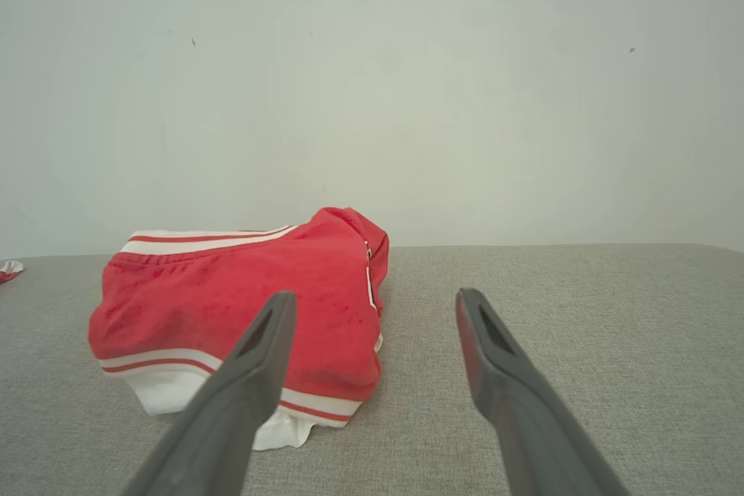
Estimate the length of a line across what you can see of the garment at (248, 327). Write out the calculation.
Real span ≈ 15.3 cm
Edge pixels: (89, 327), (379, 327)
Span in the image = 379 - 89 = 290 px
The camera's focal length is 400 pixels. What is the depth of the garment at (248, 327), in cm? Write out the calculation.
Depth = focal length * real span / span in the image = 400 * 15.3 / 290 = 21.1 cm
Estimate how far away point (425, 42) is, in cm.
51.0
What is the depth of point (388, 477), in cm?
20.8
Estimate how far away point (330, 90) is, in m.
0.546
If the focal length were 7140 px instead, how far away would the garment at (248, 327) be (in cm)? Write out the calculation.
Depth = focal length * real span / span in the image = 7140 * 15.3 / 290 = 376.7 cm
